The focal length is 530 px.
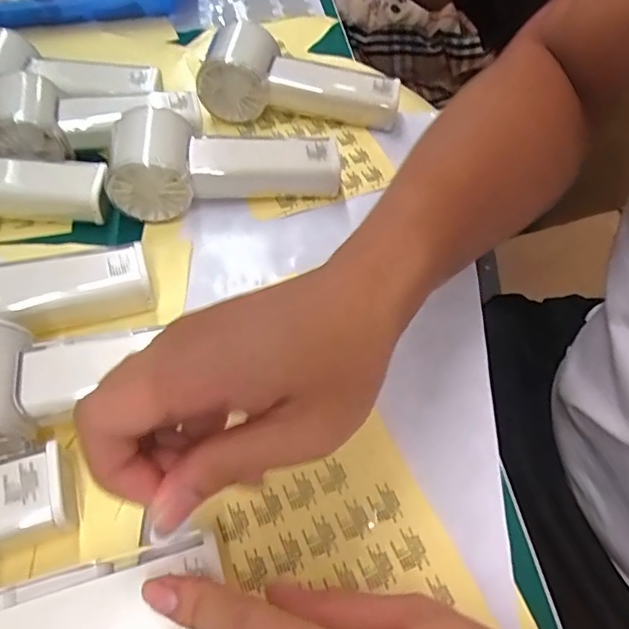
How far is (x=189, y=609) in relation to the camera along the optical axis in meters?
0.194

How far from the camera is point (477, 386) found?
29.3 cm

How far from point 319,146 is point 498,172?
0.130m

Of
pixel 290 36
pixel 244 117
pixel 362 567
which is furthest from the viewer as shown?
pixel 290 36

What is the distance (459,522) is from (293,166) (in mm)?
233

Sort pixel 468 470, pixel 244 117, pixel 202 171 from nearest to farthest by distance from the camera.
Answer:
1. pixel 468 470
2. pixel 202 171
3. pixel 244 117

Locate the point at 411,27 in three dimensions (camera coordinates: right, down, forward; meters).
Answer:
(0.133, -0.394, 0.707)

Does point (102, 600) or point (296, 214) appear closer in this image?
point (102, 600)

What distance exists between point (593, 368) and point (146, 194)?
313 millimetres

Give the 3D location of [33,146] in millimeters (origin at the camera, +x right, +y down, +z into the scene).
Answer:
(-196, -117, 355)

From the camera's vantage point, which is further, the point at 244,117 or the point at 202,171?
the point at 244,117

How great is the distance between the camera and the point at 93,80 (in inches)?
15.50

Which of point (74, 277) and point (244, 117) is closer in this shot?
point (74, 277)

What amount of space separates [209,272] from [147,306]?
0.046m

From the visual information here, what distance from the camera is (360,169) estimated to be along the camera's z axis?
381 mm

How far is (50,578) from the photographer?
0.211 metres

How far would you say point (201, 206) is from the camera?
355 millimetres

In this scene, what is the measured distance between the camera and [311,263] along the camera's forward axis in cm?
34.1

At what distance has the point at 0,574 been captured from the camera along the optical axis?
9.50 inches

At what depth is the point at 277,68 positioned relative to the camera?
1.271 feet

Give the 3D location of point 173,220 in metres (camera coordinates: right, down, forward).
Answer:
(-0.096, -0.064, 0.355)

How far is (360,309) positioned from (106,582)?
0.477ft

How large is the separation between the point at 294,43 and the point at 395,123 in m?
0.169
